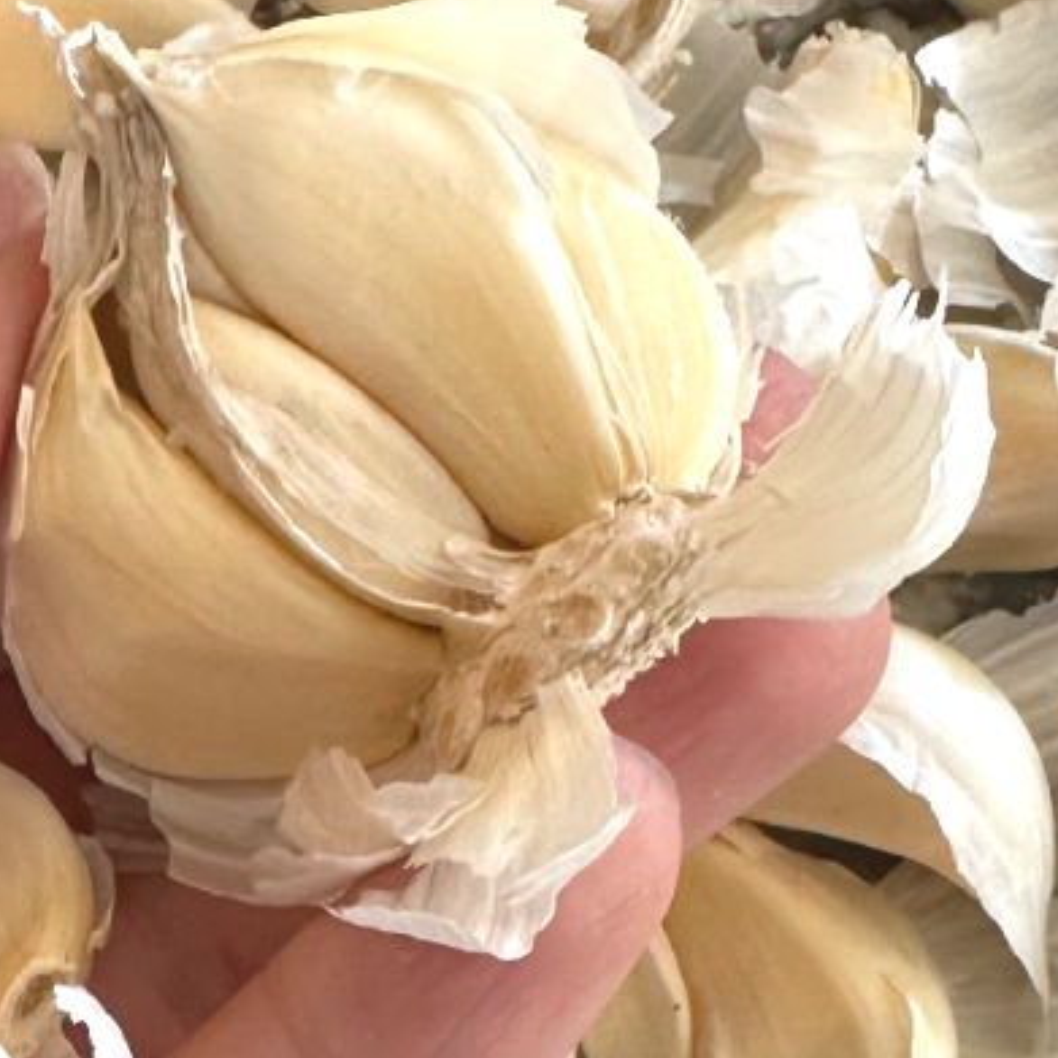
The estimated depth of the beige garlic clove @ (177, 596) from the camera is 19.9 centimeters.
